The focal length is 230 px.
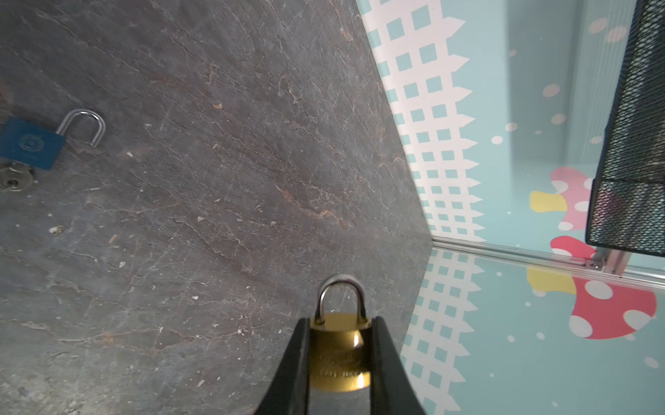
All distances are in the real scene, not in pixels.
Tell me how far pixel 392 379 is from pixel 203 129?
0.26 m

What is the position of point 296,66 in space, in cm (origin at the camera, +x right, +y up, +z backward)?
(-5.6, 17.4, -32.2)

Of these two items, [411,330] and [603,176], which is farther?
[411,330]

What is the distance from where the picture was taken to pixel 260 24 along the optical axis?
27.8 centimetres

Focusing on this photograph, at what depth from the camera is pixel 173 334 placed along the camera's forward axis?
226mm

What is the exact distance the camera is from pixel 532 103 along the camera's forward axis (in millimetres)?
440

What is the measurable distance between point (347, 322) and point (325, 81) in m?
0.35

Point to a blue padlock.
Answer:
(30,144)

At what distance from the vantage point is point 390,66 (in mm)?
512

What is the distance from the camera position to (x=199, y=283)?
242 millimetres

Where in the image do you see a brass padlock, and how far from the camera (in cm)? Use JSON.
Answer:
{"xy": [339, 355], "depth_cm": 7.5}

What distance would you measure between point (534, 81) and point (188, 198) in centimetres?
57.0

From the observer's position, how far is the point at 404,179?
0.61m

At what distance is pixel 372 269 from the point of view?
1.678 feet

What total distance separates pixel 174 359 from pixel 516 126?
656 millimetres

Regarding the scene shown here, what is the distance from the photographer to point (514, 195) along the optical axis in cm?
59.4

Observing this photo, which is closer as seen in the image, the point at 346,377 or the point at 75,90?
the point at 346,377

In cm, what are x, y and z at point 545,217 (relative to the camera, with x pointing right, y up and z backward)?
(53.8, -4.1, -59.7)

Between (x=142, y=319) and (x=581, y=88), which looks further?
(x=581, y=88)
